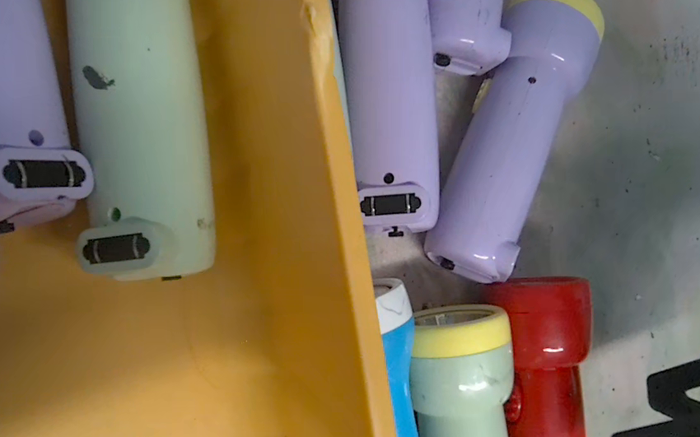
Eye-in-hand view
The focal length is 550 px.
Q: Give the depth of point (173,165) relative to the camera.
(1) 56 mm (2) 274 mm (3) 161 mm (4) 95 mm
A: (3) 161 mm
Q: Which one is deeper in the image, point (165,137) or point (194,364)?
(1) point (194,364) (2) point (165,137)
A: (1) point (194,364)
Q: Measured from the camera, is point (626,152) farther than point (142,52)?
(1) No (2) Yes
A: (2) Yes
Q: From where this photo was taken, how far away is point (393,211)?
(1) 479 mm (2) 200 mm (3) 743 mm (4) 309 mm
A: (2) 200 mm
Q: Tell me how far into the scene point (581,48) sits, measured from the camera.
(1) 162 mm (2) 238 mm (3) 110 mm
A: (2) 238 mm
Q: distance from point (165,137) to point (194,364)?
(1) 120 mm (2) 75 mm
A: (2) 75 mm
